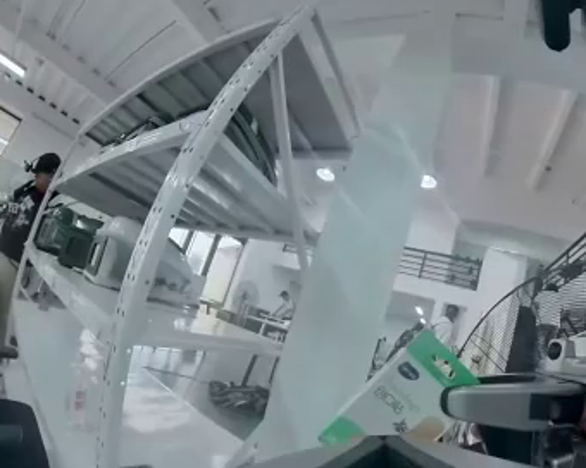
Prompt: What is the distance between the camera and the surface at (200, 431) in mm? A rough figure will do.
Response: 826

Prompt: How far back from the lens is the surface at (247, 116) in mm? A rough figure will do.
Response: 827

Prompt: How far is the surface at (398, 234) to the surface at (190, 341) in mm? A rough figure will do.
Response: 689

Prompt: What's the camera's distance to the surface at (338, 221) in mm? A rough figure will do.
Response: 818

Prompt: What's the spatial distance between the surface at (250, 159) and the surface at (338, 221) in mm? A rough figure will do.
Response: 332

Prompt: how about the surface at (398, 234), is it farther than 2000 mm from the camera
(yes/no)
Response: no

Prompt: Need depth of the surface at (250, 159) from the camera. (in mm) A rough figure will do.
Response: 855

Prompt: From the camera, how far is the surface at (202, 123) in mm? A rough figure will do.
Response: 538

